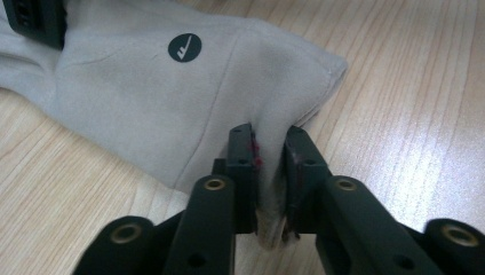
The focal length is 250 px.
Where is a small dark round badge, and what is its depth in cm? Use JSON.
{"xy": [185, 44], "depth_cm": 14.0}
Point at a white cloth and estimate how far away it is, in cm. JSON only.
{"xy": [157, 105], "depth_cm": 13.3}
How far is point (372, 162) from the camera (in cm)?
10.7
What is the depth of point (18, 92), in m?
0.164
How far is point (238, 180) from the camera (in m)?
0.079
